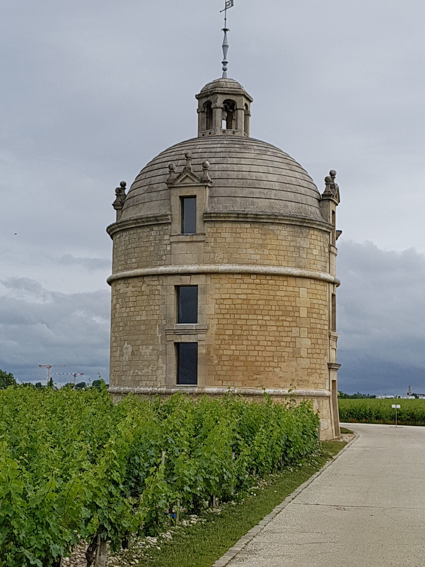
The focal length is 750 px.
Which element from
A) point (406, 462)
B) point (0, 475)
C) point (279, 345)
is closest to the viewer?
point (0, 475)

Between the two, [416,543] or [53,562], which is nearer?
[53,562]

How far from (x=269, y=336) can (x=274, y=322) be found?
0.48 m

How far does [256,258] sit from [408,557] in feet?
50.7

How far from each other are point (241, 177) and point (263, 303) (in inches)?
171

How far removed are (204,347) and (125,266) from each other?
4166 mm

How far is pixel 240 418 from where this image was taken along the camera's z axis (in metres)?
15.6

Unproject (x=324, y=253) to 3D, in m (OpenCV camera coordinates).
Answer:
(3.86, -1.03, 25.92)

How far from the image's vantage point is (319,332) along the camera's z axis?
25188 mm

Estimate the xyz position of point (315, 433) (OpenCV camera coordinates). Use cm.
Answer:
(286, 417, 2089)

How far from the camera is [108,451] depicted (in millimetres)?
8602

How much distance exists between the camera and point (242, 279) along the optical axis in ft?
78.4

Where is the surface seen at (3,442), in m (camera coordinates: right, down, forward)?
(-2.22, 1.68, 7.97)

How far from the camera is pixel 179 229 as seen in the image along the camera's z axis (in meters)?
24.5

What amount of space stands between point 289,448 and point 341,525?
255 inches

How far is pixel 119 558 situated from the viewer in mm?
8945

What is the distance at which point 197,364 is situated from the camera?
23922 millimetres

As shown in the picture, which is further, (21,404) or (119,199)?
(119,199)

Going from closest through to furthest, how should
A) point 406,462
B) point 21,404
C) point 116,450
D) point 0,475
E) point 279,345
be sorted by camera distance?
point 0,475, point 116,450, point 21,404, point 406,462, point 279,345

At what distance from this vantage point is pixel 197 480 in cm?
1094

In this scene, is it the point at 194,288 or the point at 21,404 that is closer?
the point at 21,404

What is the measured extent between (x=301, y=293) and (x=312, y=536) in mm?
14767

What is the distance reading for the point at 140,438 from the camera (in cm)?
1073
